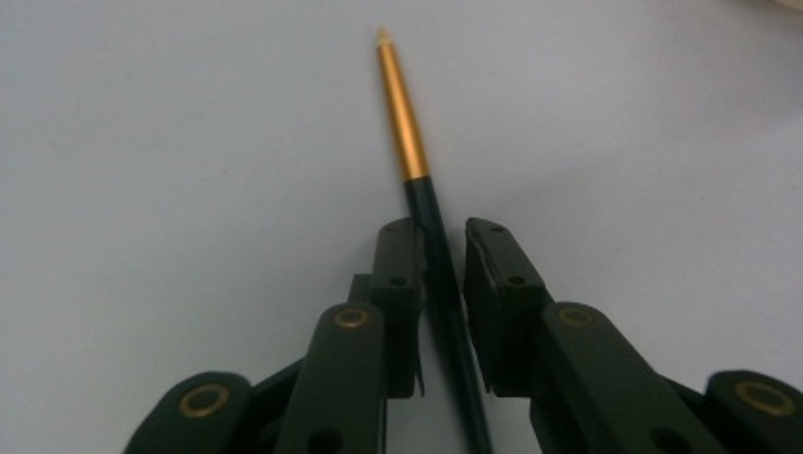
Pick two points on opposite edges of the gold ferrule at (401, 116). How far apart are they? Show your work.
True size ≈ 4.0 cm
Opposite edges: (380, 31), (417, 176)
Apparent size = sqrt((417 - 380)^2 + (176 - 31)^2) = 150 px
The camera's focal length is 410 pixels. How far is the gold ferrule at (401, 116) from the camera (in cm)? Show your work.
Distance = focal length * true size / apparent size = 410 * 4.0 / 150 = 10.9 cm
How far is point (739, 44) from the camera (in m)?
0.12
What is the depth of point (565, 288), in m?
0.12
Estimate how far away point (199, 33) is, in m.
0.10
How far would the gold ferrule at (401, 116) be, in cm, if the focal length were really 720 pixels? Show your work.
Distance = focal length * true size / apparent size = 720 * 4.0 / 150 = 19.2 cm
